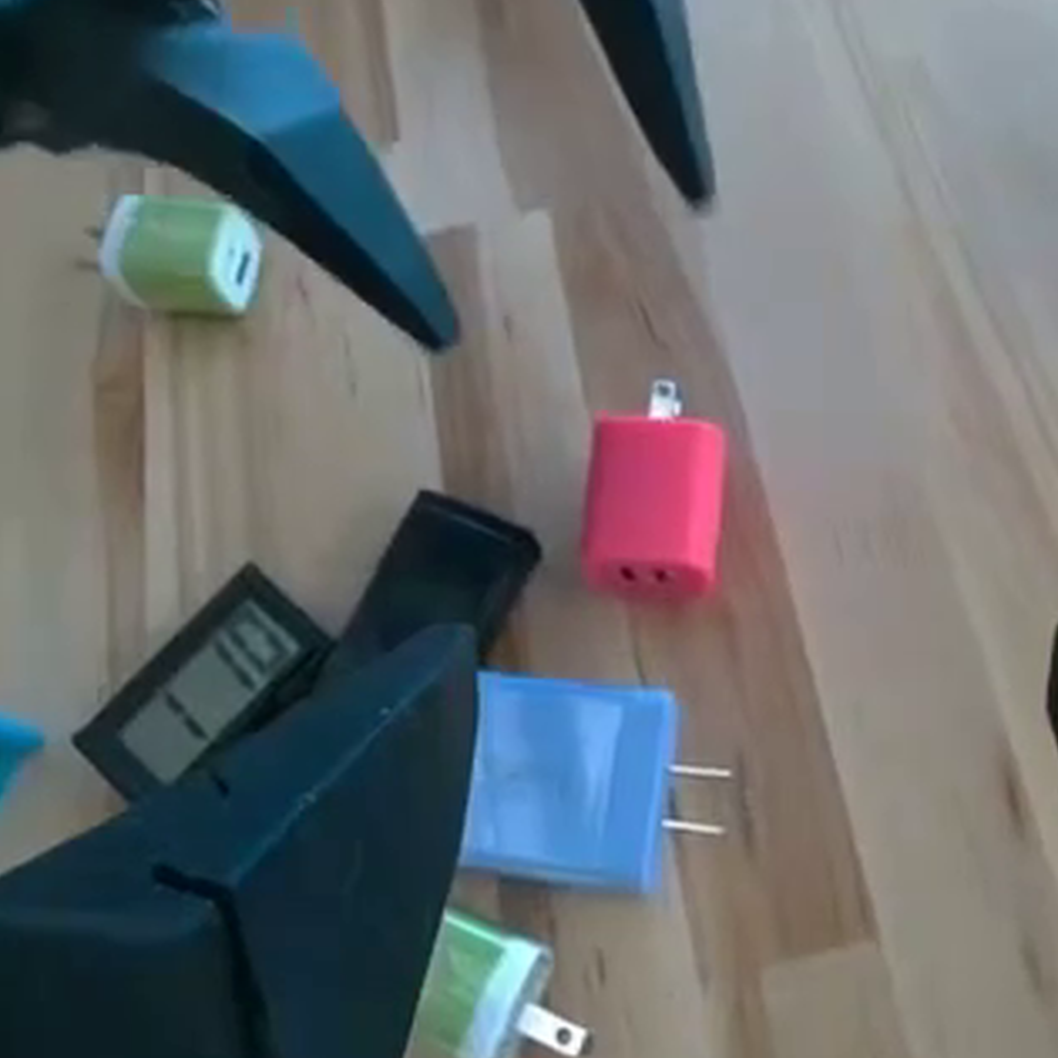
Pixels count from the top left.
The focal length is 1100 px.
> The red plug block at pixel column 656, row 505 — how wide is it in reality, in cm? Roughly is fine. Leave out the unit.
3
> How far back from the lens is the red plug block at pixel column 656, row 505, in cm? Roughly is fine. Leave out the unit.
27
